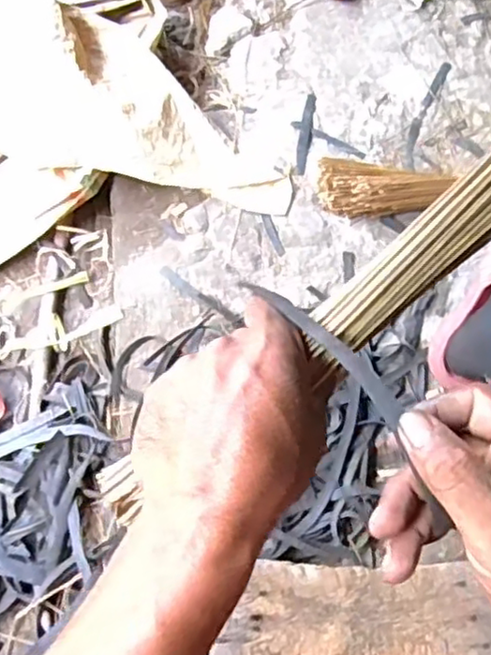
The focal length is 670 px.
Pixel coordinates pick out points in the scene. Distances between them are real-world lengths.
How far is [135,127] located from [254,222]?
19.8 cm

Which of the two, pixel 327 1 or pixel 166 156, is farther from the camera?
pixel 327 1

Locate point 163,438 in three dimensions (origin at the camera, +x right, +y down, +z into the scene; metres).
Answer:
(-0.040, 0.054, 0.338)

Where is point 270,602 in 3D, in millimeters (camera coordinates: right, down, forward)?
(26, 276, 702)

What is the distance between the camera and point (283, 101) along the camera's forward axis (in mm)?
958

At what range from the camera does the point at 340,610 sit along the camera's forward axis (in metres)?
0.695

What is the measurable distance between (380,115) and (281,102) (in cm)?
15.0

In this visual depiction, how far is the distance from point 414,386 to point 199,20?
2.186ft

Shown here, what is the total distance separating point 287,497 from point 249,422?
40 mm

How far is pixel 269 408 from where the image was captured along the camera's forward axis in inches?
12.86

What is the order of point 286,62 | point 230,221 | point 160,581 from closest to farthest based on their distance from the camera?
point 160,581 → point 230,221 → point 286,62

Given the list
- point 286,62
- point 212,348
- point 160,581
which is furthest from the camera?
point 286,62

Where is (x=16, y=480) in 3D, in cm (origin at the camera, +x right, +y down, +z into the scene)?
(-27.0, 17.9, 83.2)

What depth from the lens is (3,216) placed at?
998 millimetres

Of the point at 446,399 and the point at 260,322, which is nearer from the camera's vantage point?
the point at 446,399

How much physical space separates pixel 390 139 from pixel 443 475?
0.755 m

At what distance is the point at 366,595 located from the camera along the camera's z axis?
700 millimetres

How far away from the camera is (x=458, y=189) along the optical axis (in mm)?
367

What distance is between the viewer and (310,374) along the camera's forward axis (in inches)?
13.95

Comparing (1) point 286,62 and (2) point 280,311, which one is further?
(1) point 286,62

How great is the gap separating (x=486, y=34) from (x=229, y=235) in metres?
0.578

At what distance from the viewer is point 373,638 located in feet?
2.244

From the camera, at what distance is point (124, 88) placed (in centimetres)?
87.2
